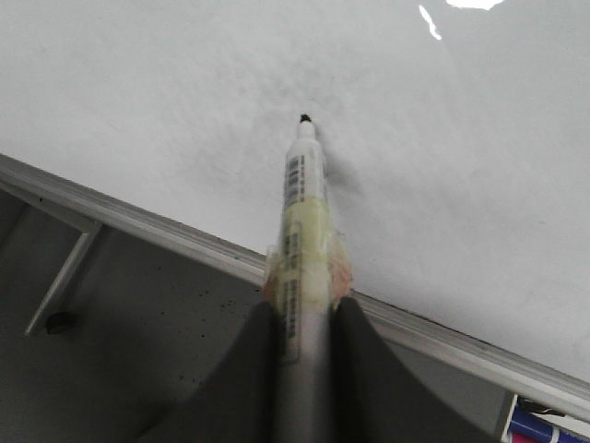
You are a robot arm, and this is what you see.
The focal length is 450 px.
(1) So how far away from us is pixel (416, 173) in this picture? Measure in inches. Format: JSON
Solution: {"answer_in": 7.4}
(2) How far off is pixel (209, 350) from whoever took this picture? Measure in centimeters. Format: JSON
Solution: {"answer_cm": 108.5}
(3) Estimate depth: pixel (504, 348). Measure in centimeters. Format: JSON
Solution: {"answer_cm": 21.3}
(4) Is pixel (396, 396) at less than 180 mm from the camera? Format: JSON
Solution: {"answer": true}
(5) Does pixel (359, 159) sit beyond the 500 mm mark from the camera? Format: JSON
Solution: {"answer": false}
